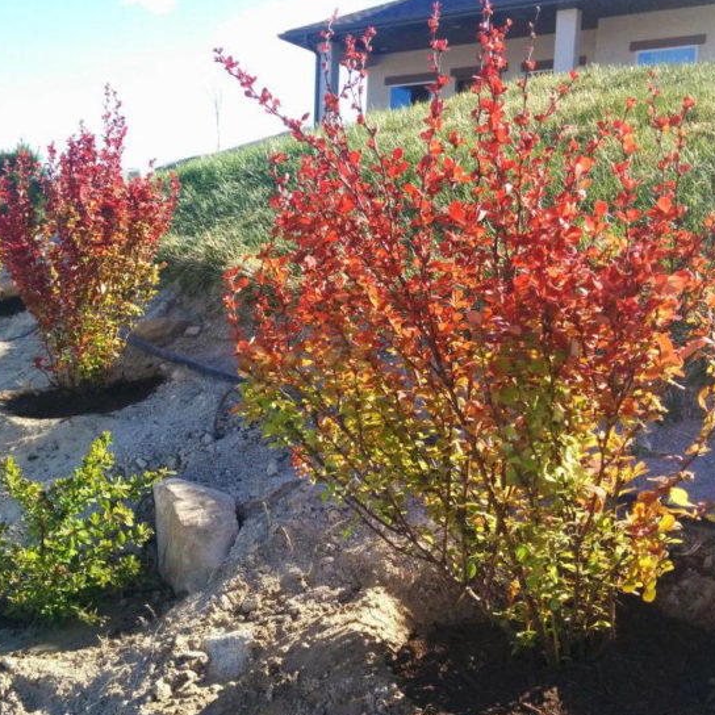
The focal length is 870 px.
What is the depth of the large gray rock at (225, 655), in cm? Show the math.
Edge pixels: (202, 646), (253, 646)
True size ≈ 17.1 cm
Apparent size = 253 - 202 = 51 px
Distance = focal length × true size / apparent size = 870 × 17.1 / 51 = 291.7 cm
